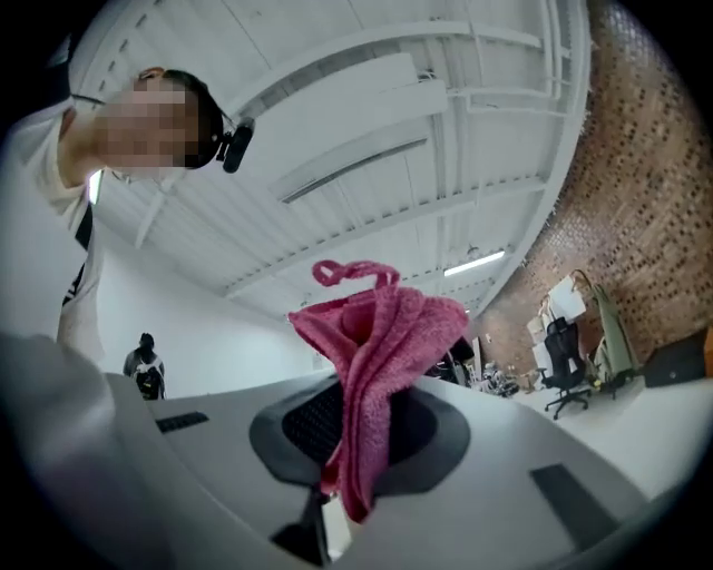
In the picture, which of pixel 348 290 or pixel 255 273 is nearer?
pixel 255 273

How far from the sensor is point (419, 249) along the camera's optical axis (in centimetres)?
274.3

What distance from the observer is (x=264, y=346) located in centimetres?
338.5

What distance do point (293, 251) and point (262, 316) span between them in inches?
87.87

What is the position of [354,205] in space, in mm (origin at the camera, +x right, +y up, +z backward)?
(-70, 969, -1873)

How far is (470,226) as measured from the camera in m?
2.343

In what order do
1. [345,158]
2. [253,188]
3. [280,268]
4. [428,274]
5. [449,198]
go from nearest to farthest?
[345,158]
[253,188]
[449,198]
[280,268]
[428,274]

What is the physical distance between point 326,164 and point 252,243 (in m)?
1.585

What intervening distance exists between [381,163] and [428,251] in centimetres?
176.3

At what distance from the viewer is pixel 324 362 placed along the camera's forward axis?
5197mm

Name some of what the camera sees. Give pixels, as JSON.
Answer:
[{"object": "pink cloth", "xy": [373, 369]}]

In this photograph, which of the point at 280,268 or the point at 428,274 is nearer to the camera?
the point at 280,268

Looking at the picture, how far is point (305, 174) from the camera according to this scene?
47.85 inches

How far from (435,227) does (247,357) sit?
4140 millimetres

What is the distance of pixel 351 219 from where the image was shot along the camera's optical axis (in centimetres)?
205.6

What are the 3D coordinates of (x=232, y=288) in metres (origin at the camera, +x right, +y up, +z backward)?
(-2.466, -0.032, -2.779)

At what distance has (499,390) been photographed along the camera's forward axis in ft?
9.262

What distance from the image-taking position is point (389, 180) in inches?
64.75
